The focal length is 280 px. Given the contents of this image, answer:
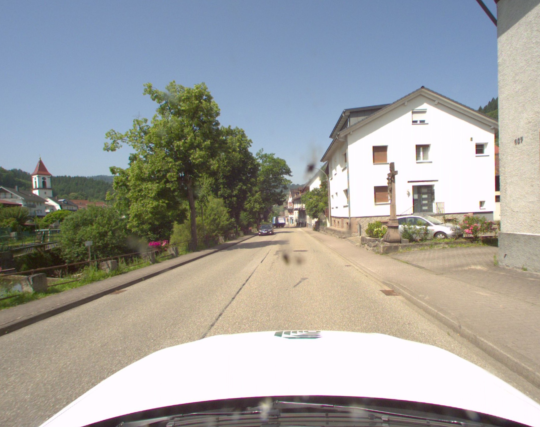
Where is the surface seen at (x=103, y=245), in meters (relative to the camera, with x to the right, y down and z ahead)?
(-16.32, 3.11, 29.48)

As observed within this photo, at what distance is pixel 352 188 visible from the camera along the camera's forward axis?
20745mm

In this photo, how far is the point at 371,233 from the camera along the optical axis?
14.3 meters

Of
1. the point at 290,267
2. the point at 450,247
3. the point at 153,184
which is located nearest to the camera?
the point at 290,267

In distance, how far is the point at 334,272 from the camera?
28.1 ft

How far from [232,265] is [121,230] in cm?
2583

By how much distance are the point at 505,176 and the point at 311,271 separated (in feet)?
19.2

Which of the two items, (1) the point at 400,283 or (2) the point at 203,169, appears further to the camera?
(2) the point at 203,169

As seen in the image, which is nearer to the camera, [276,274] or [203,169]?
[276,274]

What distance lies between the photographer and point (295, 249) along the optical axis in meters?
16.7

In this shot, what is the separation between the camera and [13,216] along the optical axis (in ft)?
127

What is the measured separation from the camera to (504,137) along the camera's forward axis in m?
6.91

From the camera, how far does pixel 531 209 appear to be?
6.14 m

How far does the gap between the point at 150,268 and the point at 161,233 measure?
3296 cm

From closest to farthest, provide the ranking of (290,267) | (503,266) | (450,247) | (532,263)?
(532,263), (503,266), (290,267), (450,247)

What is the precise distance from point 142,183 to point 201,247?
5235mm

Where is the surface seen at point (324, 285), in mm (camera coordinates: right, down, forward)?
(1357, 1738, 6829)

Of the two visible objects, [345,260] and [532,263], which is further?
[345,260]

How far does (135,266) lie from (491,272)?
39.6ft

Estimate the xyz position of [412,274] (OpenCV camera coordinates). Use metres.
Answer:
(3.89, 1.62, 7.37)

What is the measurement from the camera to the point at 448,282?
5.77 meters

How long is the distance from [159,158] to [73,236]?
18.0 m

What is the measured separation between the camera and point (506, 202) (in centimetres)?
685
